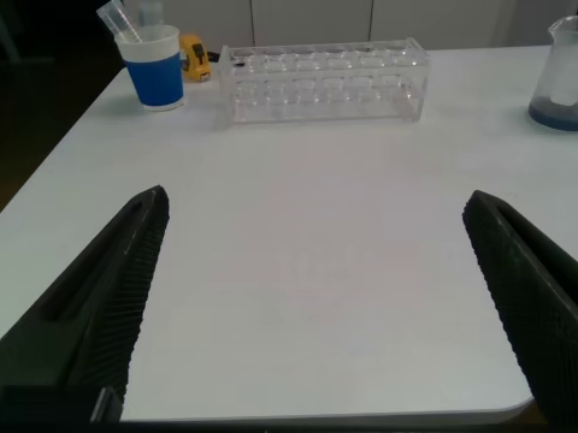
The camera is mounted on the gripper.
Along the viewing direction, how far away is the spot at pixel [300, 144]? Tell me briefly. The camera is 43.6 centimetres from the spot at pixel [300, 144].
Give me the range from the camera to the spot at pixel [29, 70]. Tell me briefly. The depth is 266.9 centimetres.
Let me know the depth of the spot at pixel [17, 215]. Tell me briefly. 35.8 centimetres or so.
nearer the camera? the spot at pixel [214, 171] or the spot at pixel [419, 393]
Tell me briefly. The spot at pixel [419, 393] is nearer the lens.
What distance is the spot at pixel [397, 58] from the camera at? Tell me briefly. About 44.2 centimetres from the camera.
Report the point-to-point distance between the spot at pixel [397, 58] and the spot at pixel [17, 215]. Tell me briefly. The distance is about 42.8 centimetres.
